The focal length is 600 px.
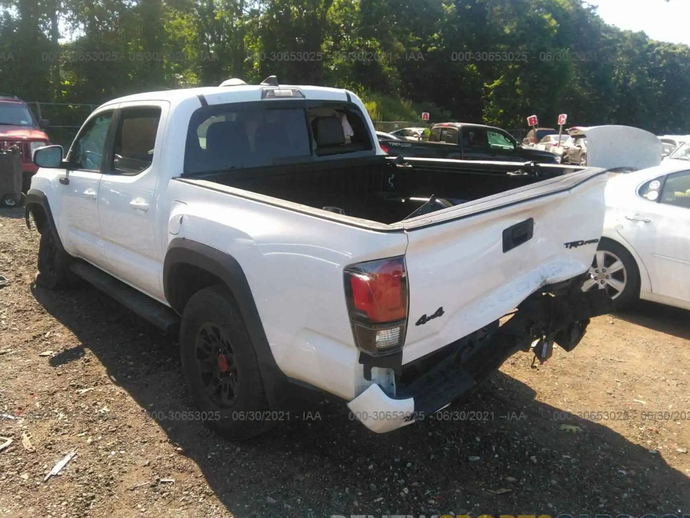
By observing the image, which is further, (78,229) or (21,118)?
(21,118)

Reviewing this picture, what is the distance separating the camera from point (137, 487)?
10.2ft

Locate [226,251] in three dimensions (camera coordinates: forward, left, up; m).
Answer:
(3.06, 0.60, 0.04)

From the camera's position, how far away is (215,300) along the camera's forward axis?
10.7 feet

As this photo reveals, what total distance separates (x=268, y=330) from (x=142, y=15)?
20.0 m

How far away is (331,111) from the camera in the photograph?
15.3 feet

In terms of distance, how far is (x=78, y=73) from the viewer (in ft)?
63.8

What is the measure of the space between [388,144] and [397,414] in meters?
10.4

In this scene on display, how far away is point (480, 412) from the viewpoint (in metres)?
3.84

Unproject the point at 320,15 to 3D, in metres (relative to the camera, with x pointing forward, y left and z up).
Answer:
(26.40, 1.04, 10.58)

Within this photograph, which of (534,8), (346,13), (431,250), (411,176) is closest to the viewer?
(431,250)

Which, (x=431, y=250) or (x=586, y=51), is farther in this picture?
(x=586, y=51)

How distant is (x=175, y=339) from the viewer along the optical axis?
451 cm

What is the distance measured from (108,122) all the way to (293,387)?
9.62ft

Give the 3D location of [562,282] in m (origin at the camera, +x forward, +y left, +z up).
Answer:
(3.41, -1.22, -0.13)

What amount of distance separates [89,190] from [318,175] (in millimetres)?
1824

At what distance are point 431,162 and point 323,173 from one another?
0.85 metres

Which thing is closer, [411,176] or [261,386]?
[261,386]

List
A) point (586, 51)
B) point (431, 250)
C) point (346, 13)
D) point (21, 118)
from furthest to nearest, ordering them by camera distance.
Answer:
point (586, 51) → point (346, 13) → point (21, 118) → point (431, 250)

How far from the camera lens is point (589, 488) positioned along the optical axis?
314cm

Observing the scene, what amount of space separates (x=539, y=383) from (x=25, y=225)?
788 centimetres

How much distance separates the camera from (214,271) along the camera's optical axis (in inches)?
123

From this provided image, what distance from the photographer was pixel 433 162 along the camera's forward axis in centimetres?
457
